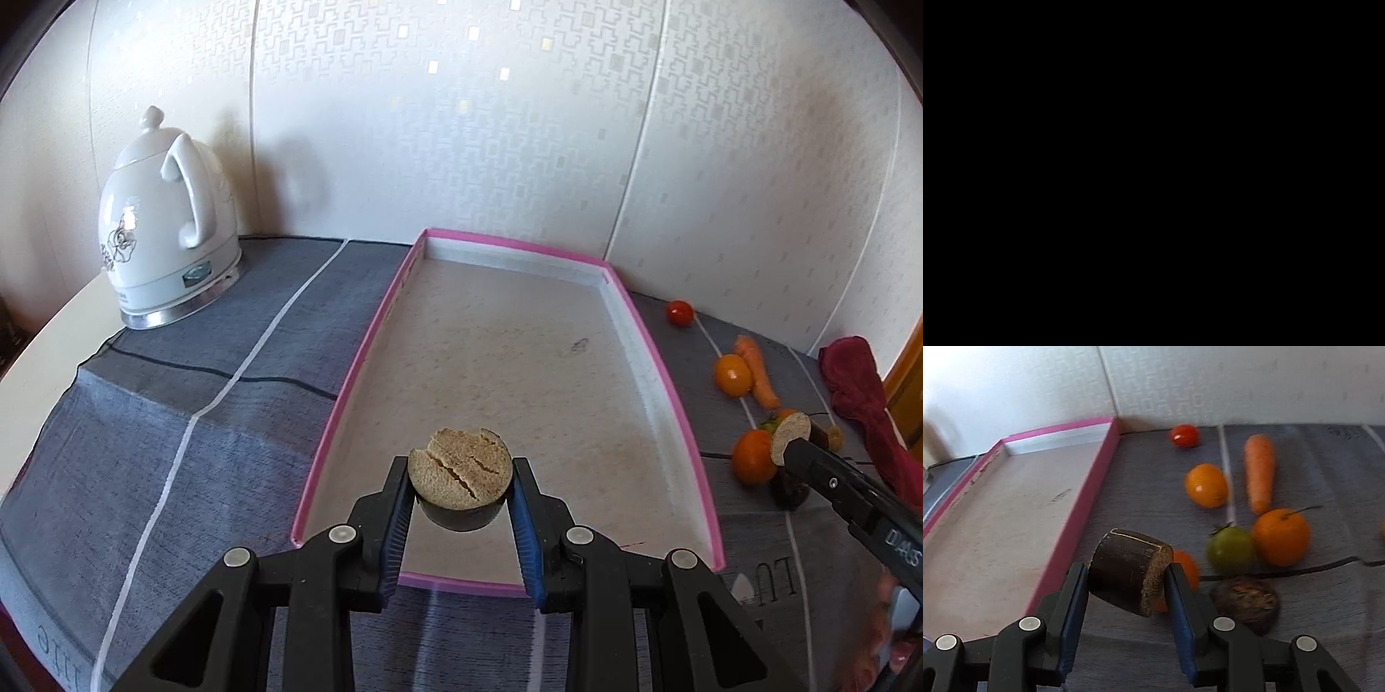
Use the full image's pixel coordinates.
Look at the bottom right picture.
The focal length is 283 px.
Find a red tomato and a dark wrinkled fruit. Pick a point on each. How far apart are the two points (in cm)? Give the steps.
Red tomato: at (1184, 436), depth: about 28.8 cm
Dark wrinkled fruit: at (1246, 598), depth: about 13.5 cm
Gap in the image plane: about 11.9 cm
Depth gap = 28.8 - 13.5 = 15.3 cm
Straight-line distance = sqrt(gap in the image plane^2 + depth gap^2) = sqrt(11.9^2 + 15.3^2) = 19.4 cm
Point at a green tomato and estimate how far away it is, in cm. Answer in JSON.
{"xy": [1231, 548], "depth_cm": 15.8}
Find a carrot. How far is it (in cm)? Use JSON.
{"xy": [1260, 473], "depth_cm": 21.0}
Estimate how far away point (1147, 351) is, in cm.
28.2
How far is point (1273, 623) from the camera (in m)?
0.127
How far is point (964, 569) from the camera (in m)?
0.237
